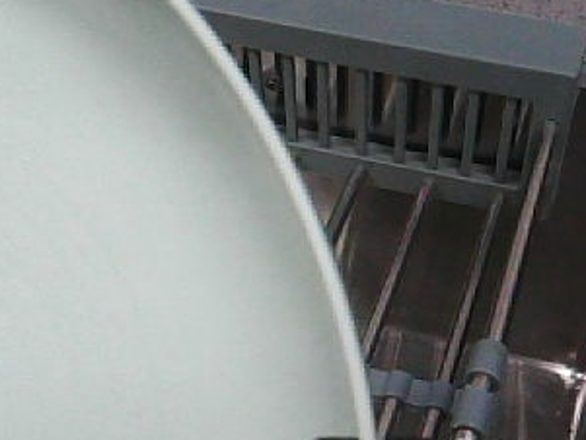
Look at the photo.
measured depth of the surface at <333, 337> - 129 mm
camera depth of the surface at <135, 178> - 143 mm
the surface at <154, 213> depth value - 142 mm
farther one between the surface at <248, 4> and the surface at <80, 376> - the surface at <248, 4>
